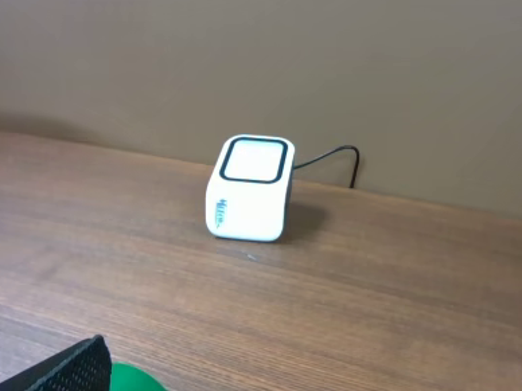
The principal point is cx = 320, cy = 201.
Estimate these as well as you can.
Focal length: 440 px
Query: Where would the white scanner be in the camera's coordinate system (x right, y down, z forward)? Give x, y, z in inches.
Result: (-3.1, -0.3, 18.9)
